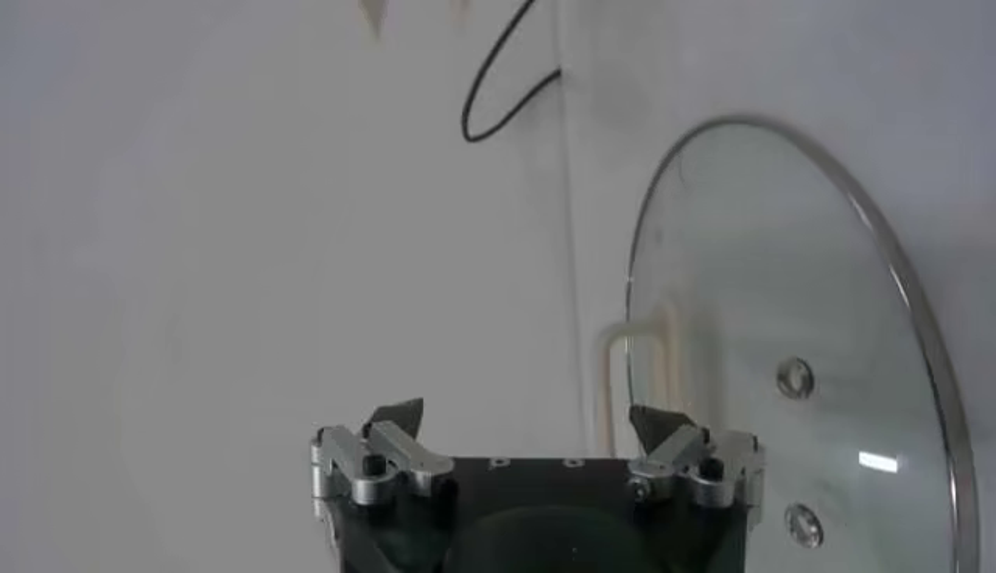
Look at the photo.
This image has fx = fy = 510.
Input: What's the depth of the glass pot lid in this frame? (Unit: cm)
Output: About 21.8 cm.
